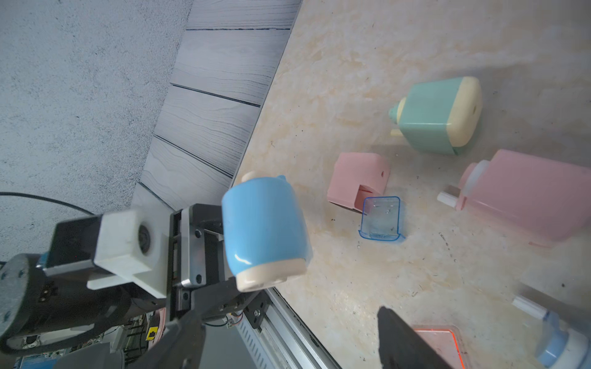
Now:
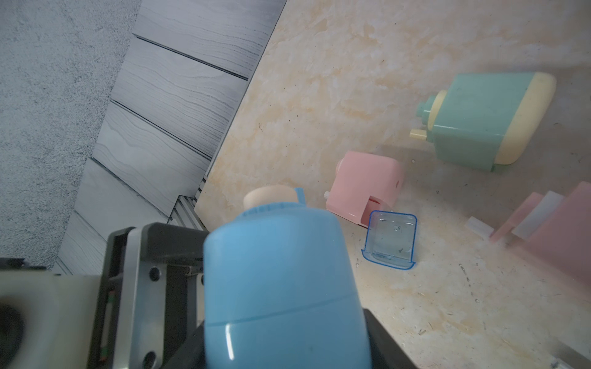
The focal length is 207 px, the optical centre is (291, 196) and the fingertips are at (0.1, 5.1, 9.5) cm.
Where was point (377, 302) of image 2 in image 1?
[377, 275]
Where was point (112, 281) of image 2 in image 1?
[175, 238]
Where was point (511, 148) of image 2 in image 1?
[456, 132]
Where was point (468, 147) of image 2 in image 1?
[428, 136]
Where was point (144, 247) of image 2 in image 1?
[191, 217]
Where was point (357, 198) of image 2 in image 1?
[350, 188]
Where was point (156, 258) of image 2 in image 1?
[198, 223]
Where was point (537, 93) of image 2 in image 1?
[465, 91]
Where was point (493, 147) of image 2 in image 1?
[444, 134]
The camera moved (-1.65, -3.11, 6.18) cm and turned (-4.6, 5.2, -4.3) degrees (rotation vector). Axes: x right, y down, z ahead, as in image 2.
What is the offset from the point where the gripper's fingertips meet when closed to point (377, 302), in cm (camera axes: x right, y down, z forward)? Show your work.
Match in image 1: (377, 275)
Lens distortion: small
With the camera's turn undone = (377, 275) rotated by (4.6, -5.2, 4.3) degrees = (349, 260)
Parallax in y = 260 - 302 = -42 px
Pixels from centre = 260 - 196 = 64 px
Depth = (focal length * move down - pixels from centre * move ahead) / parallax = (207 * (-3.11) - 64 * 6.18) / (-42) = (-643.77 - 395.52) / (-42) = -1039.29 / (-42) = 24.7 cm
Right of the camera ≈ 10.4 cm
Down from the camera ≈ 11.9 cm
Offset = (right, down, depth) - fingertips = (10.4, 11.9, 24.7) - (0.1, 5.1, 9.5) = (10.3, 6.8, 15.2) cm
Would the fingertips close on that exact spot? no
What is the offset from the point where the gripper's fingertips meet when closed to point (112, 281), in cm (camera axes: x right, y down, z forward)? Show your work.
Match in image 1: (175, 238)
Lens distortion: small
With the camera's turn undone = (175, 238) rotated by (4.6, -5.2, 4.3) degrees = (148, 213)
Parallax in y = 213 - 281 = -68 px
Pixels from centre = 213 - 196 = 17 px
Depth = (focal length * move down - pixels from centre * move ahead) / parallax = (207 * (-3.11) - 17 * 6.18) / (-68) = (-643.77 - 105.06) / (-68) = -748.83 / (-68) = 11.0 cm
Right of the camera ≈ -9.5 cm
Down from the camera ≈ 4.2 cm
Offset = (right, down, depth) - fingertips = (-9.5, 4.2, 11.0) - (0.1, 5.1, 9.5) = (-9.6, -0.9, 1.5) cm
Would the fingertips close on that exact spot? no
